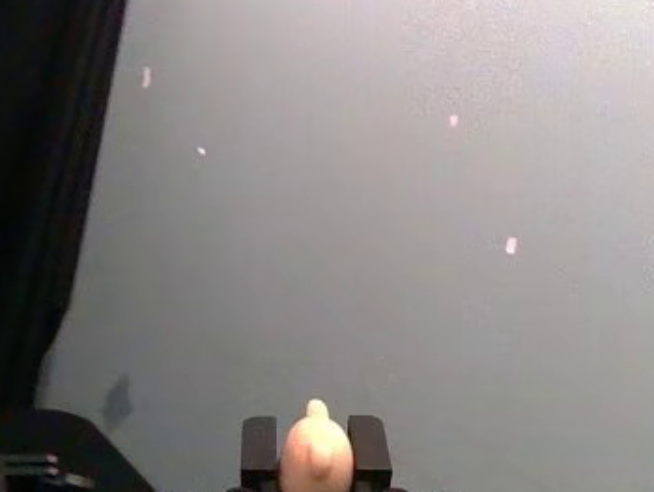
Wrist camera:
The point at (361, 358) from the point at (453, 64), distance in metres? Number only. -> 0.250
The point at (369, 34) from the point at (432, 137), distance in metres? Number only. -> 0.137
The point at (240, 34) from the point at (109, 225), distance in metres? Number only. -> 0.336
